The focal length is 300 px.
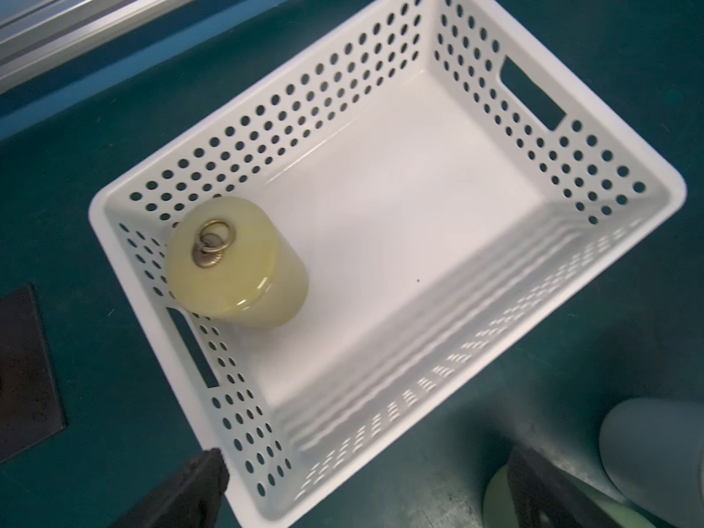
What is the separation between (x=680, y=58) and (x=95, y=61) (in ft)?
1.97

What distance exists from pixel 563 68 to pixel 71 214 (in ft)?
1.54

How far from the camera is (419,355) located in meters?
0.25

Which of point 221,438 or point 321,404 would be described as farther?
point 321,404

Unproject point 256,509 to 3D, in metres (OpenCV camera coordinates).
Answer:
(-0.054, 0.131, 0.163)

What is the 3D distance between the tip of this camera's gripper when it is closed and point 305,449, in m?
0.18

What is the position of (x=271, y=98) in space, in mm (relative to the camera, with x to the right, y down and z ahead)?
(-64, -123, 251)

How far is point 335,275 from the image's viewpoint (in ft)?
0.90

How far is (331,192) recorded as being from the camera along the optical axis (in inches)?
11.67

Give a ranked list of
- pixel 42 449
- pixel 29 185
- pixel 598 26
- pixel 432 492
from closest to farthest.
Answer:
1. pixel 432 492
2. pixel 42 449
3. pixel 598 26
4. pixel 29 185

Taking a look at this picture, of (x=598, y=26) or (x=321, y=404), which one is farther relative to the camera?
(x=598, y=26)

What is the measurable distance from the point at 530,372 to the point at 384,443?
0.494ft

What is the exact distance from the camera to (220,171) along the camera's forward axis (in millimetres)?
270

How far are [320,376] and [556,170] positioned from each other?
0.864 feet

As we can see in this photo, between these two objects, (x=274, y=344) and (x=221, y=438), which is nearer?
(x=221, y=438)

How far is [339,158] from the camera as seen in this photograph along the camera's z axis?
0.30 metres

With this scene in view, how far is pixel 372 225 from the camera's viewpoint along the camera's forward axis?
0.28 meters

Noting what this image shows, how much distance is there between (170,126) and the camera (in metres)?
0.34

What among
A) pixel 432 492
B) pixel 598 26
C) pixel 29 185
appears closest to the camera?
pixel 432 492

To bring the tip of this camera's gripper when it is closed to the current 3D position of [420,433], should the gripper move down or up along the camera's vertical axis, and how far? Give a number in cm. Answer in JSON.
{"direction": "down", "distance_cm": 7.5}

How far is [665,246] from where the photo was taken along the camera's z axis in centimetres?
24.8

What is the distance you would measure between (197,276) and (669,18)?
501 mm

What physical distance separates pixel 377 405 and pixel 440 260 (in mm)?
131

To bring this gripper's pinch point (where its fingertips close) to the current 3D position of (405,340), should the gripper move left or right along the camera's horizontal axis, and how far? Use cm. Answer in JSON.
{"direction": "right", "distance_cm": 4.2}

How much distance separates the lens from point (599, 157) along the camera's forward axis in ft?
0.70

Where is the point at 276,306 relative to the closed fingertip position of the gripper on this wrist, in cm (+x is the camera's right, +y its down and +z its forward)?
(-6.0, -2.6, 13.0)

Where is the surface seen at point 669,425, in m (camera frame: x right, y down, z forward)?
(0.198, 0.094, 0.166)
